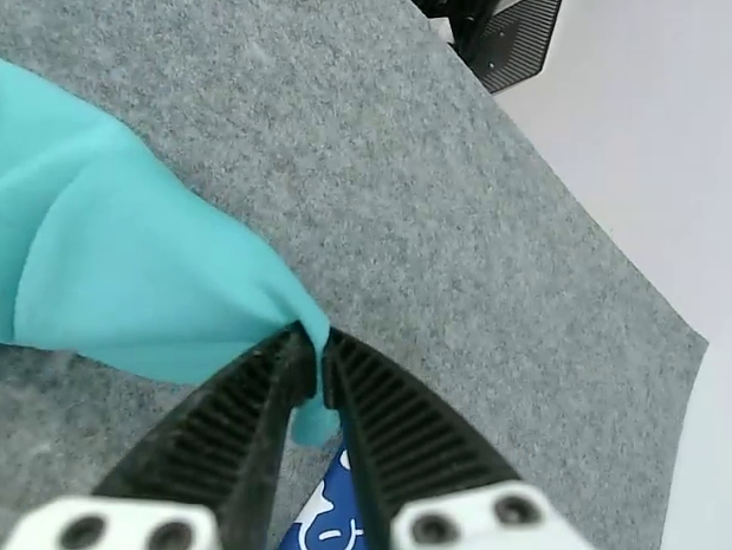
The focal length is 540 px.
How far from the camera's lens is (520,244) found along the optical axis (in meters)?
0.39

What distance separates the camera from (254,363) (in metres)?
0.12

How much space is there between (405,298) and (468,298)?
0.06 metres

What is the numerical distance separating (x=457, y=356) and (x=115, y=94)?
9.38 inches

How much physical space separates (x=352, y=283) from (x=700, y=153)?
63.2 cm

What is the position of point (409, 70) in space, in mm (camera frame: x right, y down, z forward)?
(28, -130, 341)

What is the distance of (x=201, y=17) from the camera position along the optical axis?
0.26 metres

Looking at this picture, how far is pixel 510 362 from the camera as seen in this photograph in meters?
0.38

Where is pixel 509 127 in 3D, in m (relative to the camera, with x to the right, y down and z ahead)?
(0.106, -0.109, 0.399)

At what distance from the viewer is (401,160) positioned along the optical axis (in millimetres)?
331

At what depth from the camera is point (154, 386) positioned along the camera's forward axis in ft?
0.74

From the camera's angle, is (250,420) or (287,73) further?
(287,73)

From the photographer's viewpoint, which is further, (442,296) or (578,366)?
(578,366)

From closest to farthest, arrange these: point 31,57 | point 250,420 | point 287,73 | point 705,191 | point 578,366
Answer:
point 250,420
point 31,57
point 287,73
point 578,366
point 705,191

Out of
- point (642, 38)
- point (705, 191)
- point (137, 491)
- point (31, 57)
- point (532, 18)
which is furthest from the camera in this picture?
point (532, 18)

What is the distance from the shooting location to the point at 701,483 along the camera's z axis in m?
0.50

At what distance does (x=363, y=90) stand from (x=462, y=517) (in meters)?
0.28

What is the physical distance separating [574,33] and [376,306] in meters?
1.06

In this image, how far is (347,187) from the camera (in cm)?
30.4

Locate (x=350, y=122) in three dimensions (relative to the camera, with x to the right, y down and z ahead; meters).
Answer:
(-0.009, -0.088, 0.310)

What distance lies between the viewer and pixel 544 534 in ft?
0.24

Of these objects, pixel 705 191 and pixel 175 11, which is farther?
pixel 705 191

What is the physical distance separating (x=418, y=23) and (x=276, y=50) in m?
0.11
